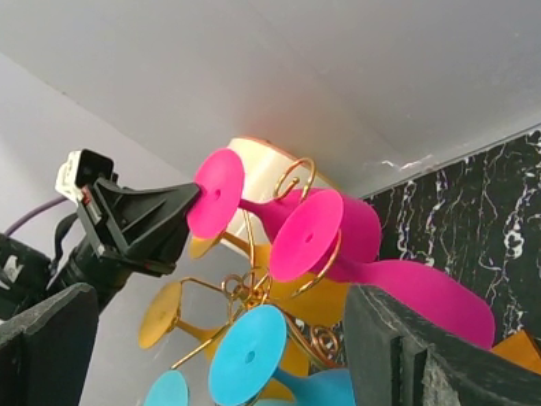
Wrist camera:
[INFO] point (65, 65) z distance from camera (millimeters): 954
[INFO] distance point (158, 93) to point (65, 65) (millimeters): 174
[INFO] camera-to-point (97, 397) distance (millimeters): 875
[INFO] estimated 3D distance, point (449, 89) to point (267, 52) (millimeters): 271
